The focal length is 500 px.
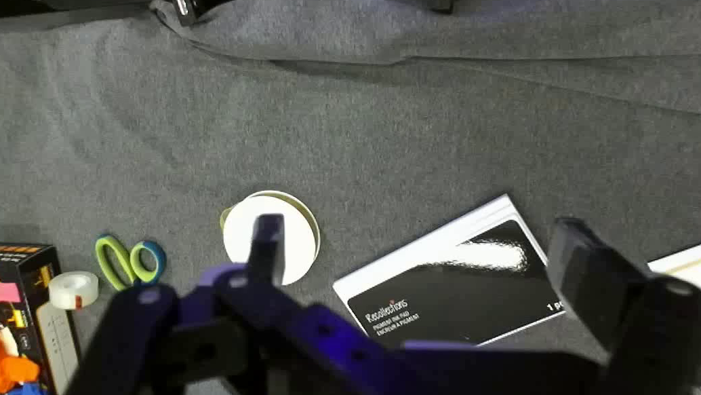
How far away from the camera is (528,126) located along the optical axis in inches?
17.26

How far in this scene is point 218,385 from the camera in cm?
62.0

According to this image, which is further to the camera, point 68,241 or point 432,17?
point 68,241

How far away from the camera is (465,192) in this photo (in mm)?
470

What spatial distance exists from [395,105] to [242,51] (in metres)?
0.153

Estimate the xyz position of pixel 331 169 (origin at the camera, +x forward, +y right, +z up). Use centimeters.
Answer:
(49.1, -1.9, 2.8)

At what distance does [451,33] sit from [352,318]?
0.997 feet

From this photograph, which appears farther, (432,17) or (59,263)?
(59,263)

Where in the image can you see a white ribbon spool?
(245, 230)

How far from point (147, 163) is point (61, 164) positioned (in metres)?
0.115

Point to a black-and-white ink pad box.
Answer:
(459,282)

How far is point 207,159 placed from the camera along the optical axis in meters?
0.518

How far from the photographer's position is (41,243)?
0.607m

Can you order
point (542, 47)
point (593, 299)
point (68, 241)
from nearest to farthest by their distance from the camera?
1. point (593, 299)
2. point (542, 47)
3. point (68, 241)

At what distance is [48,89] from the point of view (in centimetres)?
53.3

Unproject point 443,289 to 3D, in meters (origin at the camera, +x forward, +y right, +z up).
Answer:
(0.499, 0.091, -0.091)

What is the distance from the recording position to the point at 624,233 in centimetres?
45.2

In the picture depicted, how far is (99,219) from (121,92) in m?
0.158

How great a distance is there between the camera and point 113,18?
492 mm
